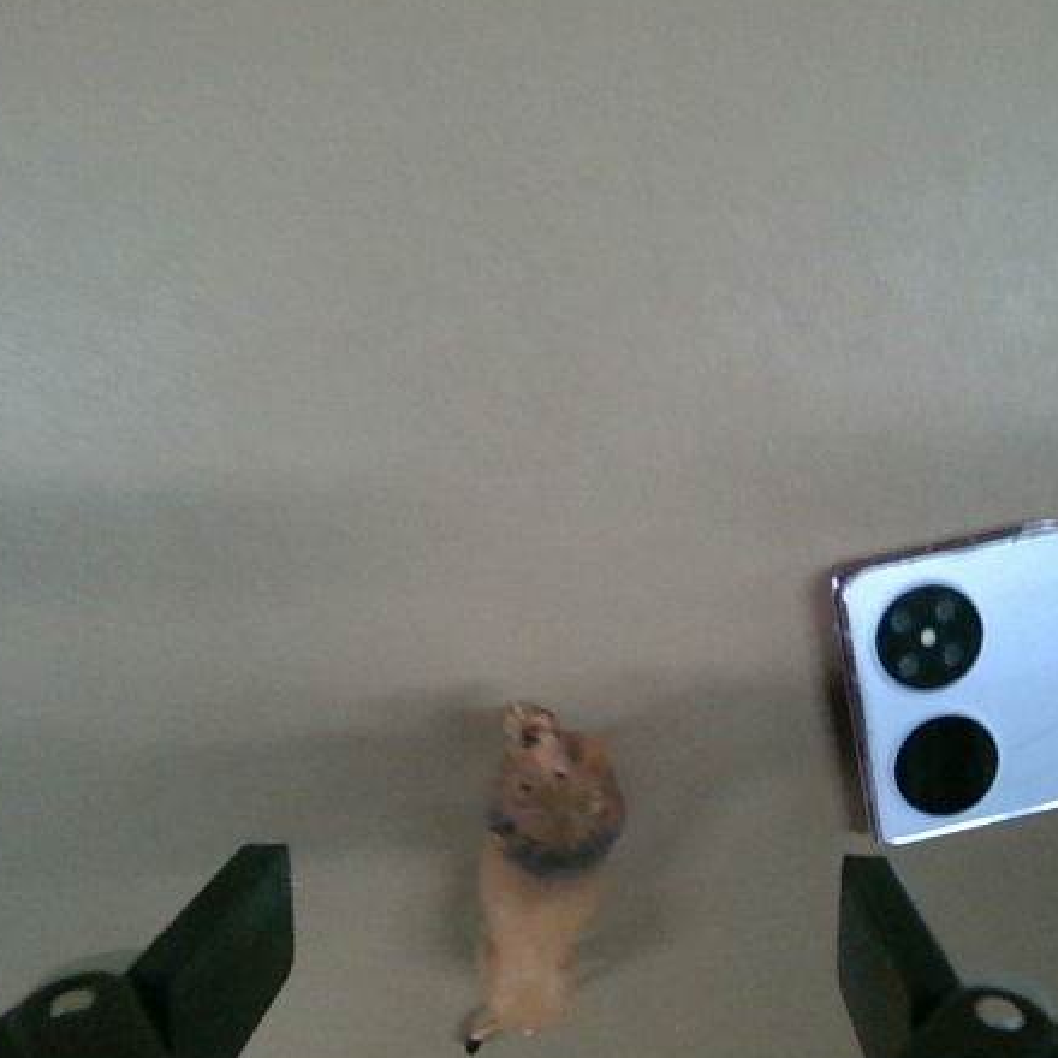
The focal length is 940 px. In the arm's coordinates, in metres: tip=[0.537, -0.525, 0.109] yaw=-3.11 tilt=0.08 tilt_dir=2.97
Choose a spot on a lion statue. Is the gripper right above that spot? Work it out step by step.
Lion statue: at (542, 895)
Going straight down, the gripper lands at: (563, 811)
Offset right in the picture: about -0.006 m
Offset up in the picture: about -0.026 m
Picture right, in the arm's axes = (cos(yaw), sin(yaw)) = (cos(-3.11), sin(-3.11)) = (-1.000, -0.032)
Picture up, in the arm's axes = (-sin(yaw), cos(yaw)) = (0.032, -1.000)
Move = offset right * picture right + offset up * picture up = -0.006 * (-1.000, -0.032) + (-0.026) * (0.032, -1.000) = (0.005, 0.026) m
New position = tip + move = (0.537, -0.525) + (0.005, 0.026) = (0.542, -0.499) m
Length of the move = sqrt(0.005^2 + 0.026^2) = 0.026 m
Lined up (within 0.02 m)? 0.026 >= 0.02, so no
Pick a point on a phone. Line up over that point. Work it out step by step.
Phone: at (977, 681)
Going straight down, the gripper lands at: (563, 811)
Offset right in the picture: about 0.119 m
Offset up in the picture: about 0.013 m
Picture right, in the arm's axes = (cos(yaw), sin(yaw)) = (cos(-3.11), sin(-3.11)) = (-1.000, -0.032)
Picture up, in the arm's axes = (-sin(yaw), cos(yaw)) = (0.032, -1.000)
Move = offset right * picture right + offset up * picture up = 0.119 * (-1.000, -0.032) + 0.013 * (0.032, -1.000) = (-0.119, -0.017) m
New position = tip + move = (0.537, -0.525) + (-0.119, -0.017) = (0.418, -0.542) m
Length of the move = sqrt((-0.119)^2 + (-0.017)^2) = 0.120 m
Lined up already (within 0.02 m)? 0.120 >= 0.02, so no
